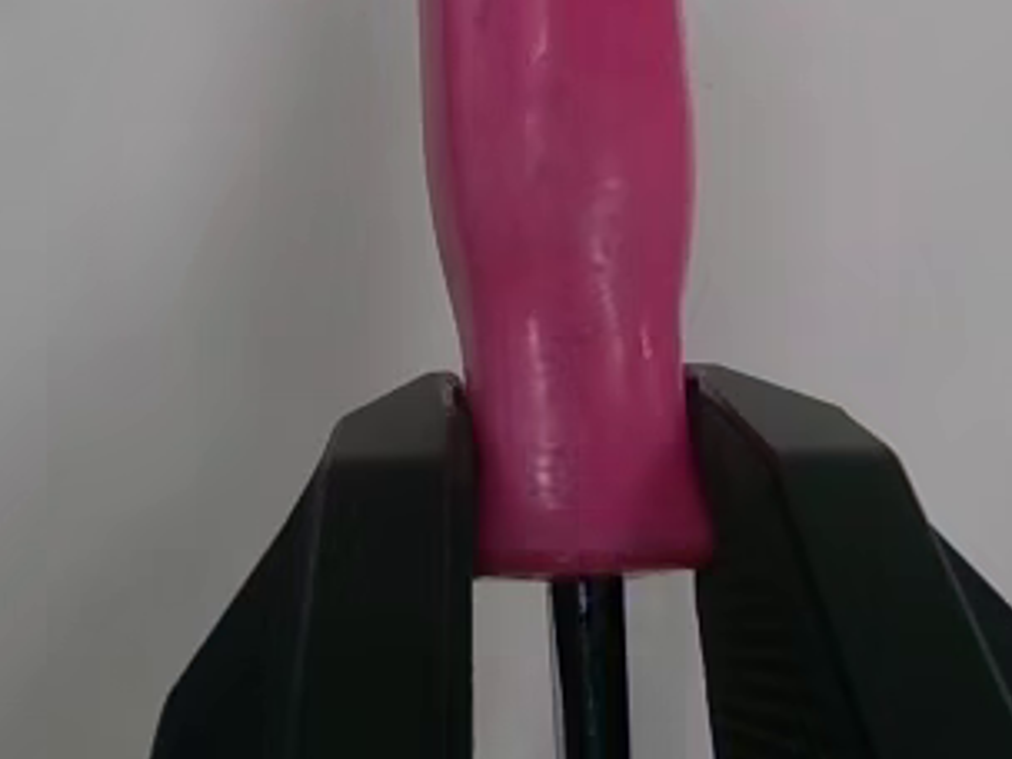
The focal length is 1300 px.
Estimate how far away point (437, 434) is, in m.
0.09
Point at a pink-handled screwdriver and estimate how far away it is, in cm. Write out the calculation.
Pixel: (554, 51)
Opposite edges: (456, 312), (679, 300)
Size in pixels = √((679 - 456)² + (312 - 300)²) = 223 px
Actual size ≈ 1.6 cm
Depth = focal length · actual size / size in pixels = 1300 · 1.6 / 223 = 9.3 cm
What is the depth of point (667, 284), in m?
0.10
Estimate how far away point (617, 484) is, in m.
0.09
